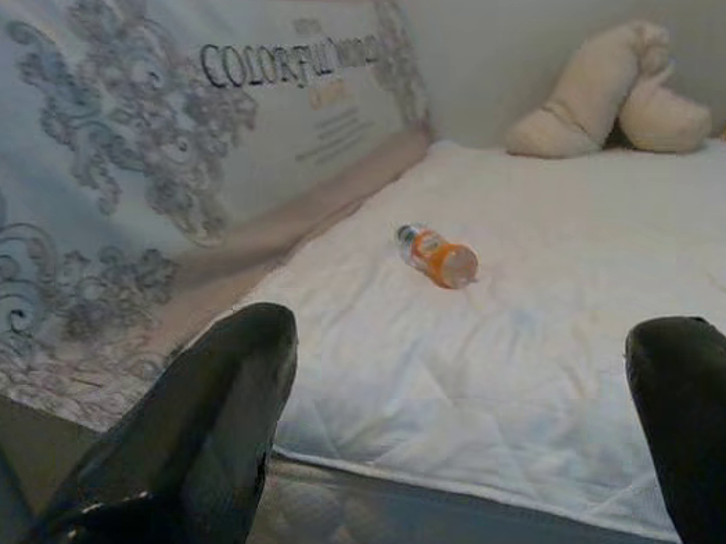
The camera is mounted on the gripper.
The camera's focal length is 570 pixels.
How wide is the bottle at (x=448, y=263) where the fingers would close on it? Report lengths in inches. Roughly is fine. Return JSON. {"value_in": 2}
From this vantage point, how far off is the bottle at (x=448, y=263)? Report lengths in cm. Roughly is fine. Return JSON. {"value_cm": 73}
